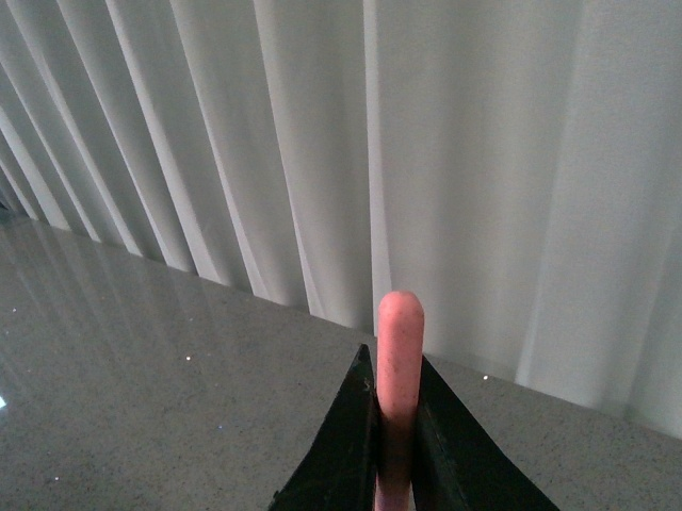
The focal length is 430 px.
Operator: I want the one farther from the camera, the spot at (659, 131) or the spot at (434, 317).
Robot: The spot at (434, 317).
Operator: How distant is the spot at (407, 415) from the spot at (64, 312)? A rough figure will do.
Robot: Roughly 0.86 meters.
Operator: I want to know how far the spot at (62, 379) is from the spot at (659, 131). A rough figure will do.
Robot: Roughly 0.76 meters.
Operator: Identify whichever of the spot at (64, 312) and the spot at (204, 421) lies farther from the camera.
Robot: The spot at (64, 312).
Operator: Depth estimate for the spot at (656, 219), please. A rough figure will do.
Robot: Roughly 0.35 meters.
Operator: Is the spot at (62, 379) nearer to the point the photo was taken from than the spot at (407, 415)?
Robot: Nope.
